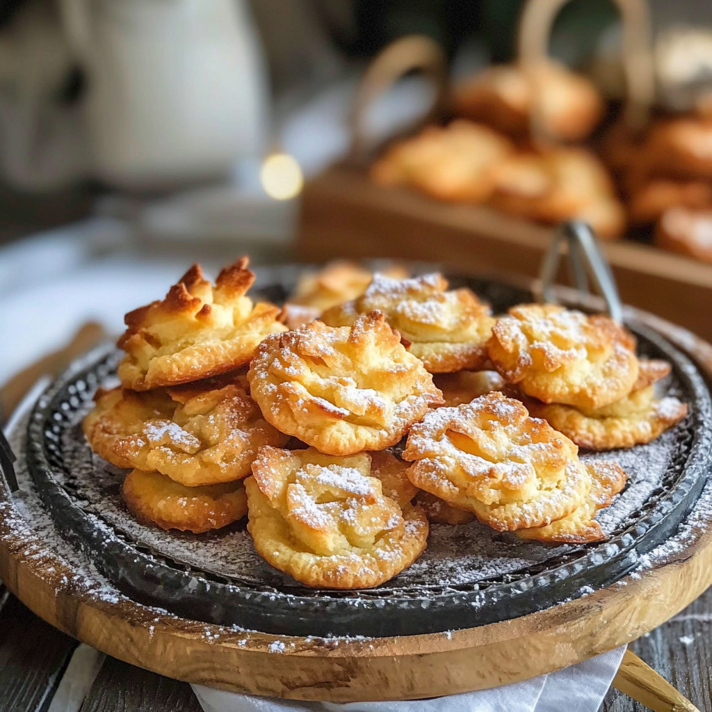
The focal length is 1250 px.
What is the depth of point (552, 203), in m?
0.74
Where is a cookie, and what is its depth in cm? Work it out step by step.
Location: (341, 385)
Opposite edges: (247, 377), (441, 395)
Size in pixels = √((441 − 247)² + (395 − 377)²) = 195 px
Actual size ≈ 6.1 cm
Depth = focal length × actual size / size in pixels = 1250 × 6.1 / 195 = 39.1 cm
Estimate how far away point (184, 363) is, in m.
0.40
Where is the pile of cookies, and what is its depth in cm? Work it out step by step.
Location: (361, 404)
Opposite edges: (88, 416), (682, 416)
Size in pixels = 682 − 88 = 594 px
Actual size ≈ 19.0 cm
Depth = focal length × actual size / size in pixels = 1250 × 19.0 / 594 = 40.0 cm
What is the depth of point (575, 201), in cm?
74.1
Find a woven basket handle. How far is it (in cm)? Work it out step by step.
Location: (390, 75)
Opposite edges: (349, 156), (436, 42)
Size in pixels = √((436 − 349)² + (156 − 42)²) = 143 px
Actual size ≈ 9.5 cm
Depth = focal length × actual size / size in pixels = 1250 × 9.5 / 143 = 83.0 cm
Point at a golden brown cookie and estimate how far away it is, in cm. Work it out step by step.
Location: (182, 431)
Opposite edges: (84, 426), (288, 437)
Size in pixels = √((288 − 84)² + (437 − 426)²) = 204 px
Actual size ≈ 6.6 cm
Depth = focal length × actual size / size in pixels = 1250 × 6.6 / 204 = 40.4 cm
